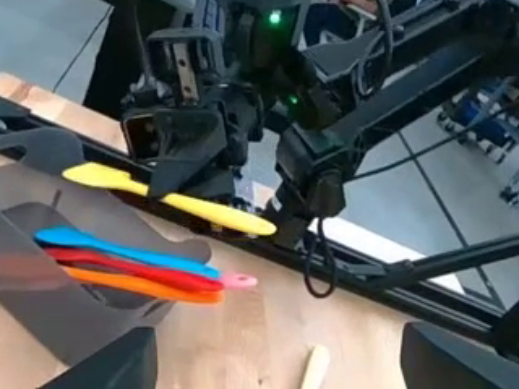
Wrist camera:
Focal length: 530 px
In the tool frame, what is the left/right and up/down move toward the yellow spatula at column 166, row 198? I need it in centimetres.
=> It's 5.4cm left and 3.8cm down.
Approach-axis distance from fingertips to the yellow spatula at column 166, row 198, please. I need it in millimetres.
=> About 269mm, forward only.
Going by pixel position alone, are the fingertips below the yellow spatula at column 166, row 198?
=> Yes.
